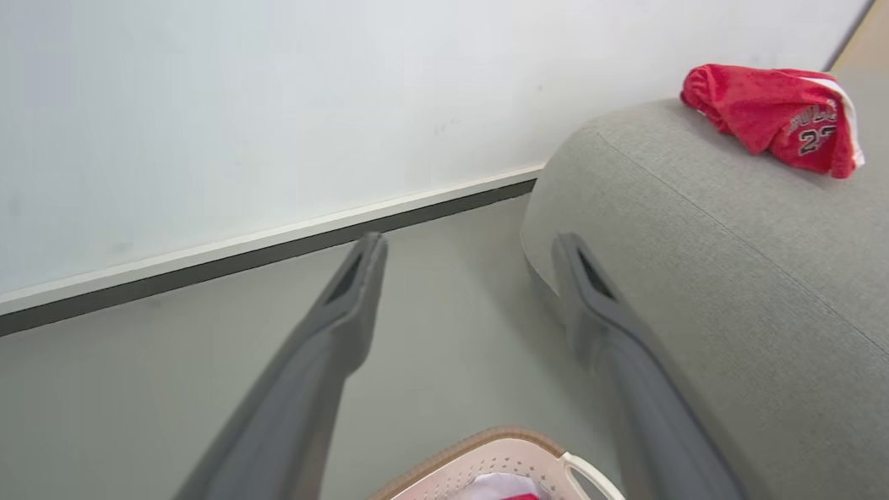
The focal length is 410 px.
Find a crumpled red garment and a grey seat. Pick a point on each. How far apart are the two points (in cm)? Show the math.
Crumpled red garment: pixel (780, 116), depth ≈ 41.1 cm
Grey seat: pixel (763, 296), depth ≈ 36.7 cm
Offset in the image plane ≈ 18.2 cm
Depth offset = 41.1 - 36.7 = 4.4 cm
Straight-line distance = √(offset in the image plane² + depth offset²) = √(18.2² + 4.4²) = 18.7 cm
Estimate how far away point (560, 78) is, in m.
0.776
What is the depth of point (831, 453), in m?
0.328
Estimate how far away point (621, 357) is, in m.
0.071
